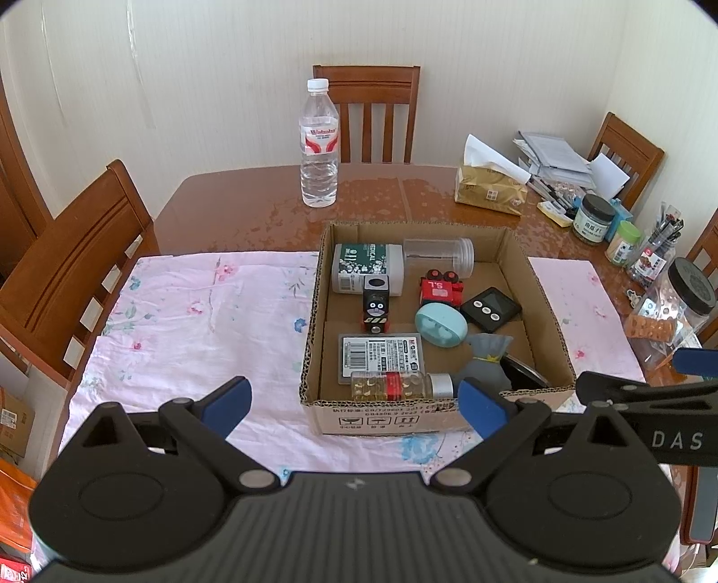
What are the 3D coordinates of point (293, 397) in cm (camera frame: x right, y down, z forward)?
(-6.3, 9.8, 32.8)

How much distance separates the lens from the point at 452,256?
40.2 cm

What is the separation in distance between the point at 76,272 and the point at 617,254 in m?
0.941

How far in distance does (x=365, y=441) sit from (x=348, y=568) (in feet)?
0.915

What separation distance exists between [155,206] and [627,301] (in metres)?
1.775

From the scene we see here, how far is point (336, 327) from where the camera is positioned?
0.371 meters

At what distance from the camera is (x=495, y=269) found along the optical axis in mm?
443

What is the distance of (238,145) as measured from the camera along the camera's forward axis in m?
1.204

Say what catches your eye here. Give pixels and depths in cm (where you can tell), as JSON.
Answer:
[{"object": "labelled flat pack", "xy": [382, 359], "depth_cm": 33.1}, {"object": "water bottle", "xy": [320, 144]}, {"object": "grey pouch", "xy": [487, 366], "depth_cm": 29.5}, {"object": "red toy train", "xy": [442, 287], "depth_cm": 37.7}, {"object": "cardboard box", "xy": [314, 341], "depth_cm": 30.1}, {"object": "black timer", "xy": [492, 303], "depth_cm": 38.1}]

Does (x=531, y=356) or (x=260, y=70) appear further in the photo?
(x=260, y=70)

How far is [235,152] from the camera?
122.5 cm

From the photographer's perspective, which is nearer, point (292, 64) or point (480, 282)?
point (480, 282)

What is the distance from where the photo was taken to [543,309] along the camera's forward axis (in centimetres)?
32.5

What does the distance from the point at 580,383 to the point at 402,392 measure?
0.157 meters

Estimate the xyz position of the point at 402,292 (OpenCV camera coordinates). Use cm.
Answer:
(5.8, -1.1, 41.0)

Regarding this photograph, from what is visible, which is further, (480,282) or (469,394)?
(480,282)

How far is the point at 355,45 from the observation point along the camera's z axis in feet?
3.083

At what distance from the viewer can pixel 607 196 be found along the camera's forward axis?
1.002 m
